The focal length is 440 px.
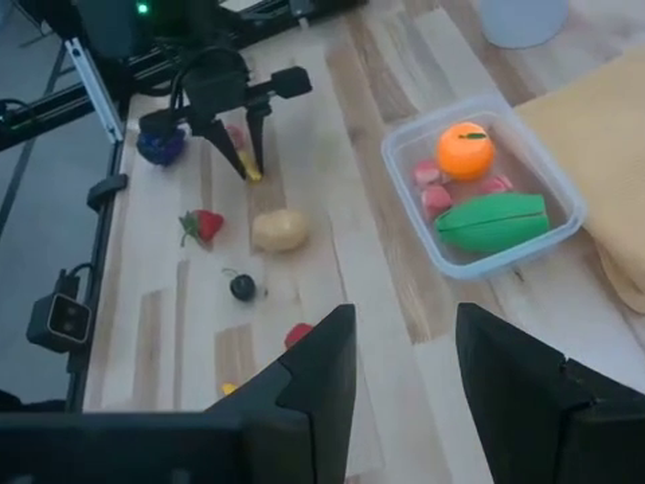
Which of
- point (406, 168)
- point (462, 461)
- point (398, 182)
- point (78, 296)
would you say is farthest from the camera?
point (78, 296)

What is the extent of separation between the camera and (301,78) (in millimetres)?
475

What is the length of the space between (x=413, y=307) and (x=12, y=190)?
272.7cm

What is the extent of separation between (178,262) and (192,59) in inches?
8.34

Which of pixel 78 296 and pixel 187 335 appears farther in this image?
pixel 78 296

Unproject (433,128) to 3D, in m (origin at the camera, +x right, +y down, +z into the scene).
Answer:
(0.107, -0.109, 0.412)

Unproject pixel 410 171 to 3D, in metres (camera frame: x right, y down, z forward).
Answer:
(0.088, -0.070, 0.426)

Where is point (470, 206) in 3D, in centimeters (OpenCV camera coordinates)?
(12.3, -2.9, 35.1)

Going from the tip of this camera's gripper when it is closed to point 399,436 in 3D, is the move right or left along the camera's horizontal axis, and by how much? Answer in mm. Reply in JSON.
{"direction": "right", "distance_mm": 36}

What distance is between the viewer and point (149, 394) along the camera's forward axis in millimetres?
418

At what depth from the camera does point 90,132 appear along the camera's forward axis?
2.547 meters

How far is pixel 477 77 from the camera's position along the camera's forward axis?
1.606ft

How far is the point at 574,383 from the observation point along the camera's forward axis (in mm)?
61

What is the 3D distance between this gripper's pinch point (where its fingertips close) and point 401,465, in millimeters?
248

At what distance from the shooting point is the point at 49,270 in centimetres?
199.5

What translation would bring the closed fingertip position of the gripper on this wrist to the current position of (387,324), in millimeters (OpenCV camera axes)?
(35, 51, 262)

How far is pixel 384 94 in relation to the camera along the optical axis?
52.8 cm

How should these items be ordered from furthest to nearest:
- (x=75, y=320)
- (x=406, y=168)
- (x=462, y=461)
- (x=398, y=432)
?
(x=75, y=320), (x=406, y=168), (x=398, y=432), (x=462, y=461)

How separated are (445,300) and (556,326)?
89 millimetres

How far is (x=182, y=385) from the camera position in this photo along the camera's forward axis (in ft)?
1.347

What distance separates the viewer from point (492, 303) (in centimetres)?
34.5

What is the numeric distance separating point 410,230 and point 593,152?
17.0 centimetres

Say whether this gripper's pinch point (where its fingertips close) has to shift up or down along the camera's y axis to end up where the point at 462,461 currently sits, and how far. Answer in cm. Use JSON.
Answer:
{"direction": "down", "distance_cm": 13.4}

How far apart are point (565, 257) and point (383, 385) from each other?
0.598 feet

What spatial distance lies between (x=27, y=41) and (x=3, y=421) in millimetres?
4335

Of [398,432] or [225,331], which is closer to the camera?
[398,432]
